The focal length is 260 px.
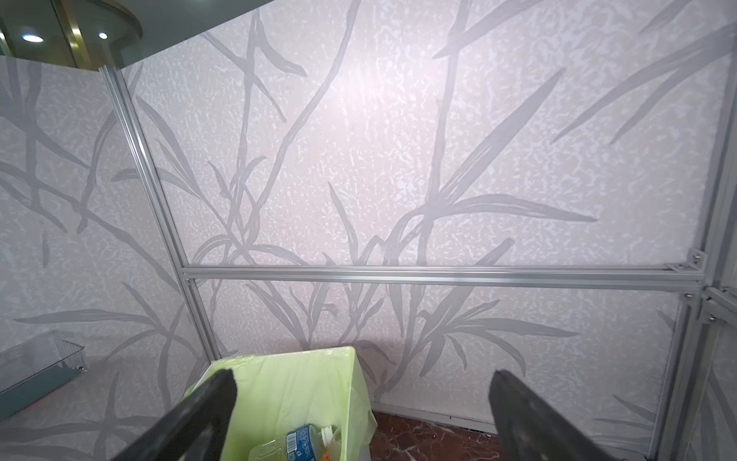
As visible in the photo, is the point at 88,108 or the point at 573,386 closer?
the point at 573,386

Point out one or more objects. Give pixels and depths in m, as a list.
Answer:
- bin (287, 383): 0.476 m

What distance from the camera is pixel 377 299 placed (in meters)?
0.656

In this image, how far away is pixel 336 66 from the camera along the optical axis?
51.4cm

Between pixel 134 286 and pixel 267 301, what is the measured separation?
0.361 m

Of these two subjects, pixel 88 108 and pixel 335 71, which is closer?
pixel 335 71

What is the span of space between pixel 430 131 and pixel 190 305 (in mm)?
882

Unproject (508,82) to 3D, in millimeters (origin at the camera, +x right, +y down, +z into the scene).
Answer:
(251, -235, 434)

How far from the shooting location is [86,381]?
627 mm

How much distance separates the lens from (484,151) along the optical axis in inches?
18.82

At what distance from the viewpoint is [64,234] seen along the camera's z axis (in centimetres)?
60.2

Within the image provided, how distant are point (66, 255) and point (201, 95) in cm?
47.1

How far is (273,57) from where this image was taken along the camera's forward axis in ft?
1.794

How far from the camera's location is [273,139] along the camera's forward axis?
0.611m

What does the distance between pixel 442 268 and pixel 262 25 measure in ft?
1.978

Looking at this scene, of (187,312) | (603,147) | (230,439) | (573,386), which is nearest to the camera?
(603,147)

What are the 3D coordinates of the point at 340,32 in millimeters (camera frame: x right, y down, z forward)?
(-35, -354, 491)

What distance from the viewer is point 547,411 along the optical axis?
7.1cm
